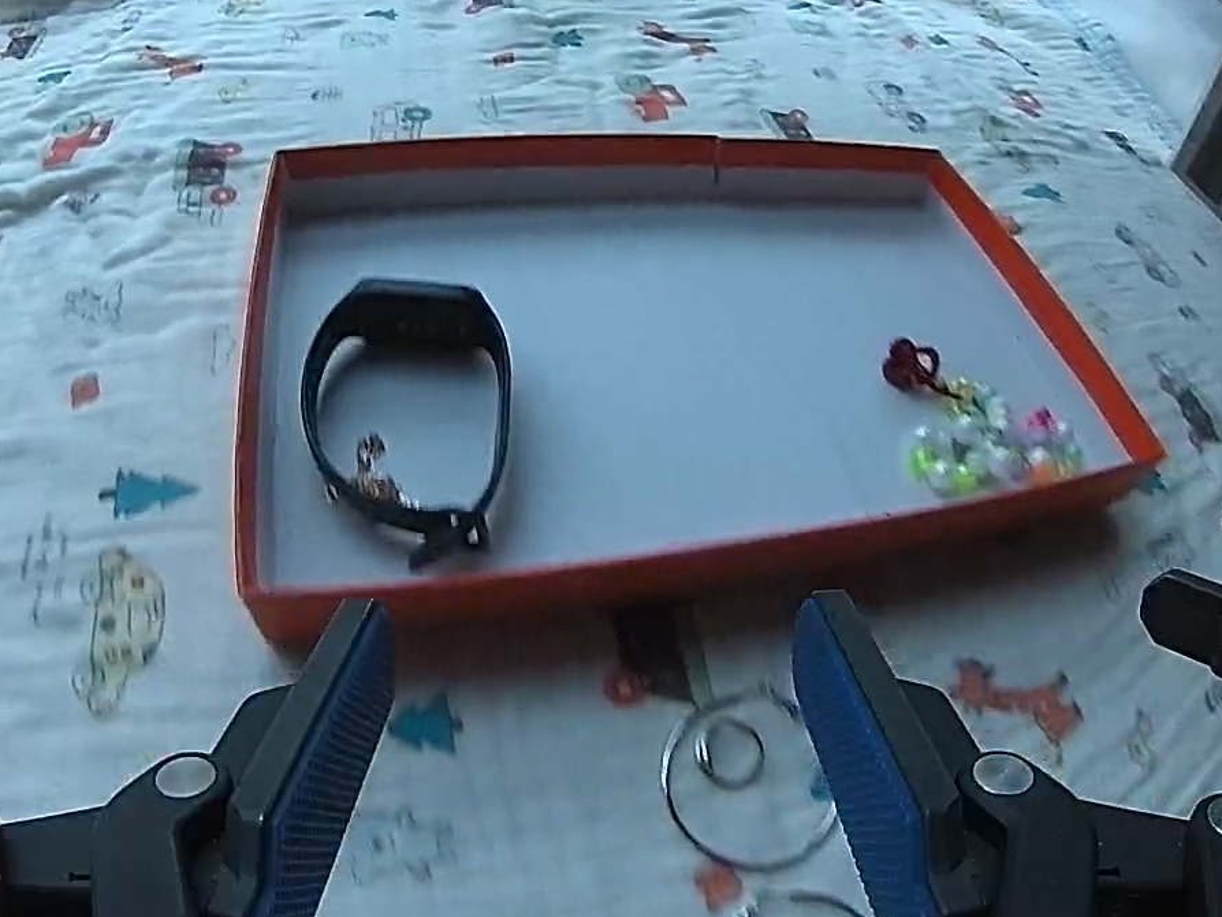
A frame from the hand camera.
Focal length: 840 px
Quick one: is the black wristband at (x=383, y=312) under 8 centimetres wide? Format: JSON
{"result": true}
Tell me which of the white box at (x=1218, y=164) and the black wristband at (x=383, y=312) is more distant from the lens. Format: JSON
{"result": "white box"}
